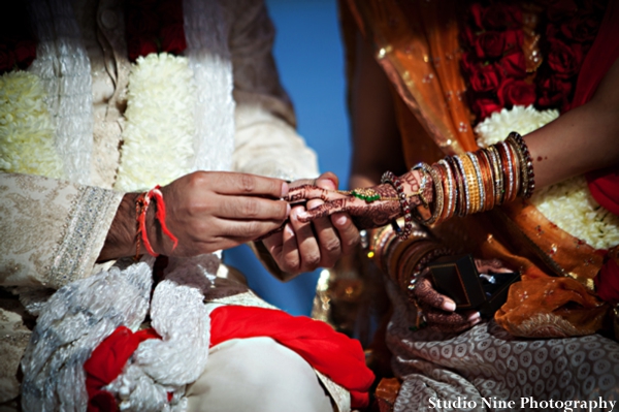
Input: What is the distance between the gold bracelet at [470, 185] and the gold bangle at [448, 190], measured point to point?
A: 1.9 inches B: 1.0 inches
Output: B
Input: What would a ruler say the gold bangle at [448, 190] is, lengthwise?
A: 5.4 inches B: 1.2 inches C: 2.5 inches
Output: C
